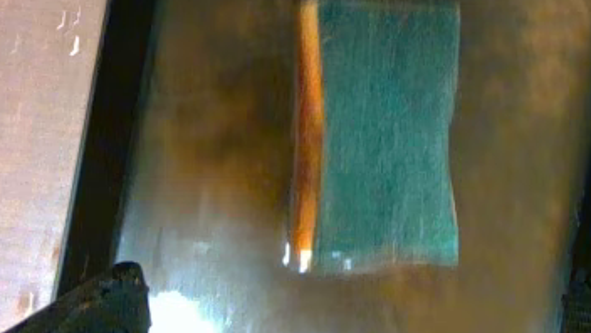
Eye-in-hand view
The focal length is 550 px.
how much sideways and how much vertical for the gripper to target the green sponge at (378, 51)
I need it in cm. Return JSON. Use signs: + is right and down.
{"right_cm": 0.7, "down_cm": -0.8}
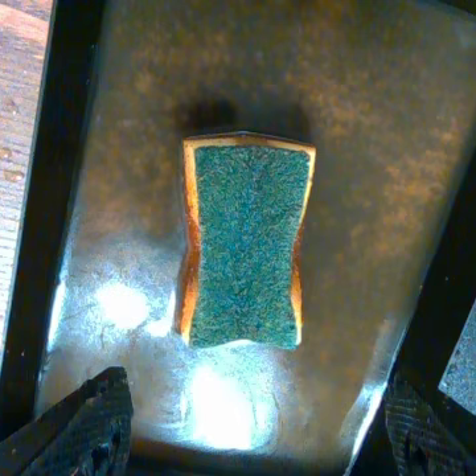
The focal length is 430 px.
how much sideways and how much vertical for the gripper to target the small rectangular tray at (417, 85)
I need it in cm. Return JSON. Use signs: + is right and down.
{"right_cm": 7.2, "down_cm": -4.9}
